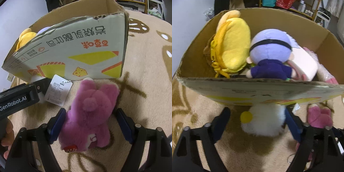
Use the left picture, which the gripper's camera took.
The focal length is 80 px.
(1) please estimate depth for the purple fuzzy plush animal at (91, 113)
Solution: ~8.4 centimetres
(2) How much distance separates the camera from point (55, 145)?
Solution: ~11.9 centimetres
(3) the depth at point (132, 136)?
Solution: ~5.7 centimetres
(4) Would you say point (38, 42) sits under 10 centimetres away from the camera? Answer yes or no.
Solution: yes
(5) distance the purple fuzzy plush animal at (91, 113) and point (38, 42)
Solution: ~9.5 centimetres
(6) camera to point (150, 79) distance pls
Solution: ~11.3 centimetres
